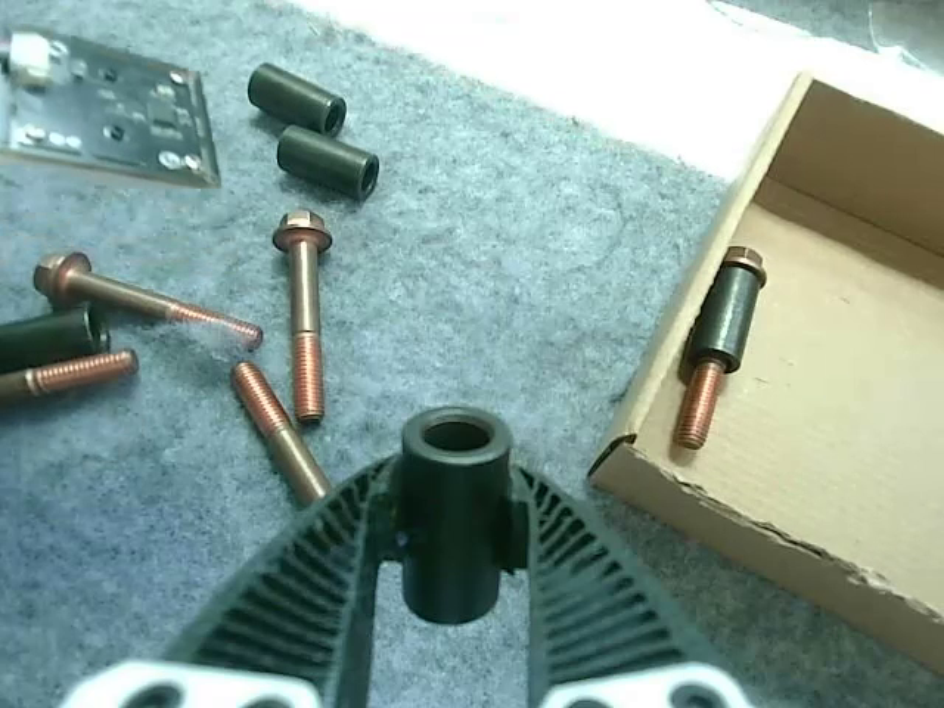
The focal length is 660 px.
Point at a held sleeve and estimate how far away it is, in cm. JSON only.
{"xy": [450, 567], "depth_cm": 11.8}
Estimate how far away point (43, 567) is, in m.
0.197
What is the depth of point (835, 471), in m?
0.223
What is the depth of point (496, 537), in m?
0.119
